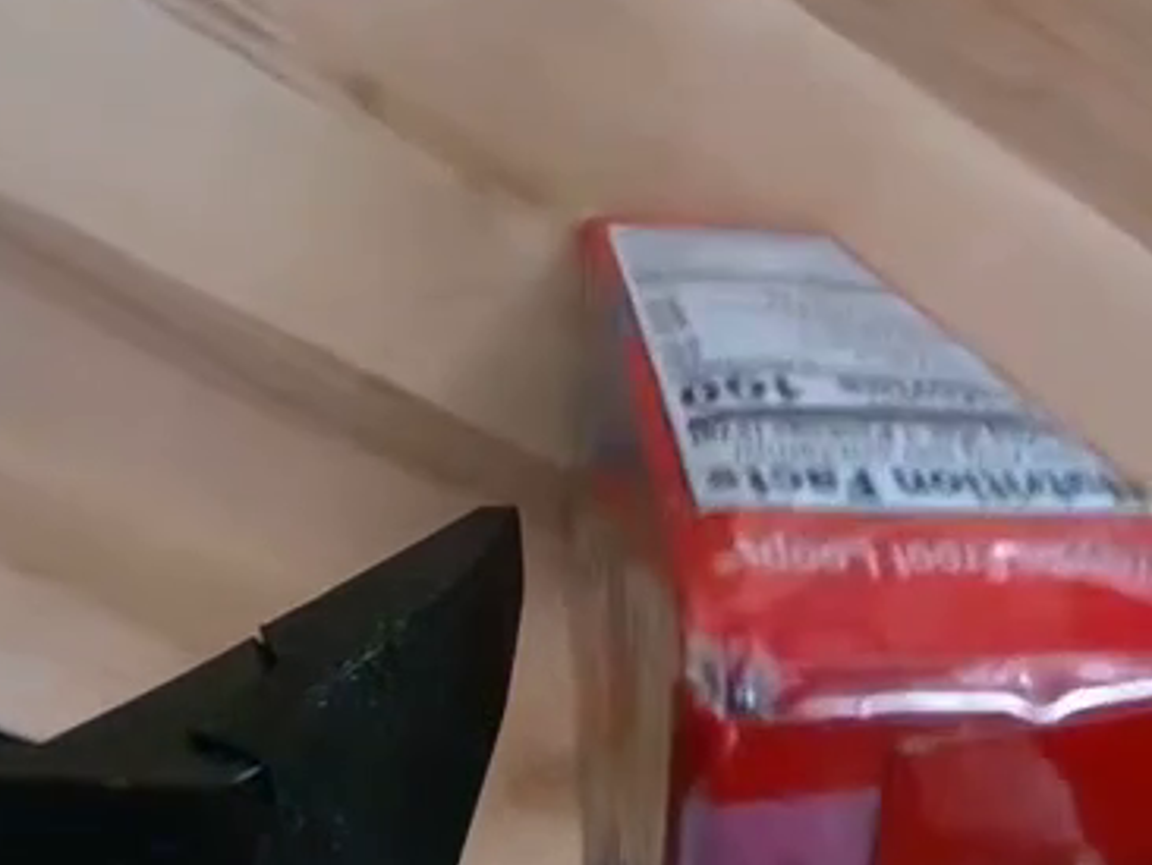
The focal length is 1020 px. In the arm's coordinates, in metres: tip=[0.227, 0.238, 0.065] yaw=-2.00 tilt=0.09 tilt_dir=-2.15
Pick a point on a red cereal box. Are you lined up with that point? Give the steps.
Red cereal box: at (952, 684)
Where the gripper would land: (825, 541)
Error right in the image ≈ -0.002 m
Error up in the image ≈ 0.019 m, ignoring height (the point only appears below the landing spot because of the viewpoint)
Image right, in the arm's axes = (cos(yaw), sin(yaw)) = (cos(-2.00), sin(-2.00)) = (-0.416, -0.909)
Image up, in the arm's axes = (-sin(yaw), cos(yaw)) = (0.909, -0.416)
Move = error right · image right + error up · image up = -0.002 · (-0.416, -0.909) + 0.019 · (0.909, -0.416) = (0.018, -0.006) m
Goal = tip + move = (0.227, 0.238) + (0.018, -0.006) = (0.245, 0.232) m
Length of the move = √(0.018² + (-0.006)²) = 0.019 m
Lined up (within 0.02 m)? 0.019 < 0.02, so yes
